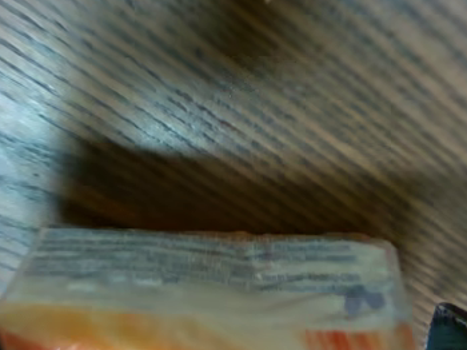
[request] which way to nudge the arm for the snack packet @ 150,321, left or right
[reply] That's left.
